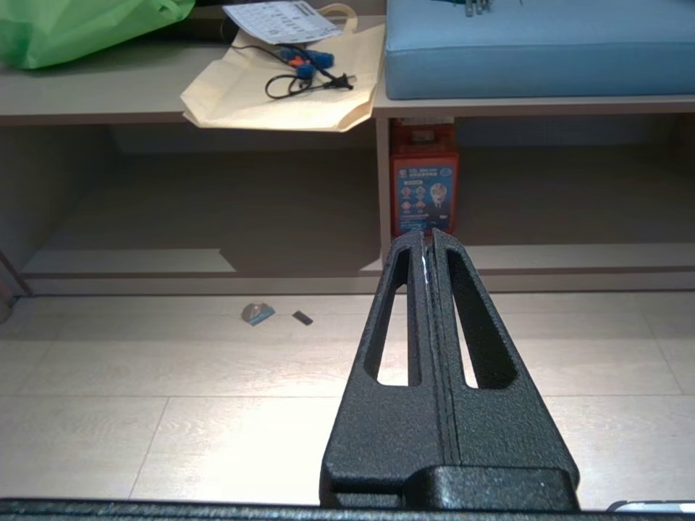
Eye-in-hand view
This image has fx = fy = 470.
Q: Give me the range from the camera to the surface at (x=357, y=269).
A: Approximately 987 mm.
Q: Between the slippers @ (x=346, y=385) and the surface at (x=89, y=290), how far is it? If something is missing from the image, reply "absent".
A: absent
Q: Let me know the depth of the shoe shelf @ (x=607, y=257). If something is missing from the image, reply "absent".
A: Approximately 949 mm.
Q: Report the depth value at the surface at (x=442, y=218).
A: Approximately 999 mm.
